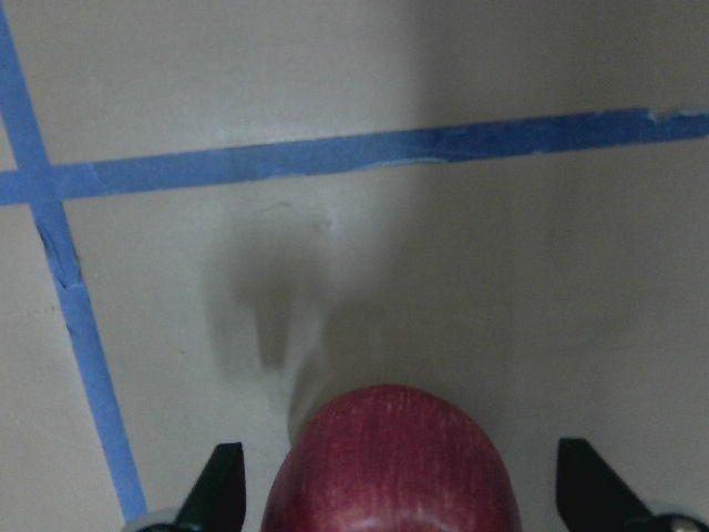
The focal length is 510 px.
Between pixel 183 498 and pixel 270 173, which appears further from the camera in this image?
pixel 183 498

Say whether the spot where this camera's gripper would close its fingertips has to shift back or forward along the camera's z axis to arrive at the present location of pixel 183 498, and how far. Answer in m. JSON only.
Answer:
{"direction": "forward", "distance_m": 0.029}

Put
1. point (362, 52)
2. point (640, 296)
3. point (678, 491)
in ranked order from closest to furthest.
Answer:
point (362, 52)
point (640, 296)
point (678, 491)

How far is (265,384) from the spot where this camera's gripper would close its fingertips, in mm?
49

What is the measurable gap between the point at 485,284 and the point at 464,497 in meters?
0.062

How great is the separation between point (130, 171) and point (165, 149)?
13mm

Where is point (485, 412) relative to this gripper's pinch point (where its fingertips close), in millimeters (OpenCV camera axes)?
(31, -8, 15)

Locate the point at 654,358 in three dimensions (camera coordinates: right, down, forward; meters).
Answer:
(0.097, 0.030, 0.167)

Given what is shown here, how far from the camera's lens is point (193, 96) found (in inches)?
5.64

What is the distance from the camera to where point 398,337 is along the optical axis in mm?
166

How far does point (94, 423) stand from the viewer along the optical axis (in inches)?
7.05

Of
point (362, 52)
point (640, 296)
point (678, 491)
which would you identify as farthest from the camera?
point (678, 491)

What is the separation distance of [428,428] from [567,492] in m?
0.040

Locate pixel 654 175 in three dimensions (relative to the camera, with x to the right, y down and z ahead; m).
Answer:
(0.086, -0.027, 0.148)

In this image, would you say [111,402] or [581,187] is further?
[111,402]

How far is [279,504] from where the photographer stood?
142 millimetres

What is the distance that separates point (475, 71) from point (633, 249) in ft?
0.236

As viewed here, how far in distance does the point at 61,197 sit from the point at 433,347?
0.123m

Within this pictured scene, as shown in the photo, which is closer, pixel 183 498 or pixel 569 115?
pixel 569 115

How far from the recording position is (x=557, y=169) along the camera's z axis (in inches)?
5.82

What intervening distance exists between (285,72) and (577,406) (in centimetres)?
14.2

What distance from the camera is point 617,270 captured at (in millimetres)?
158

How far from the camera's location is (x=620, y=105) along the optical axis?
14.2 centimetres

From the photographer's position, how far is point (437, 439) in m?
0.145

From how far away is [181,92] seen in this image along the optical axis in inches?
5.62

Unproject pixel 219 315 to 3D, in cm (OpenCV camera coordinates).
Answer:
(-4.4, 1.5, 16.5)

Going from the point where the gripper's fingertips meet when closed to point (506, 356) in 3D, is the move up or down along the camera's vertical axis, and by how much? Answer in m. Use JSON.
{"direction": "up", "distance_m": 0.029}
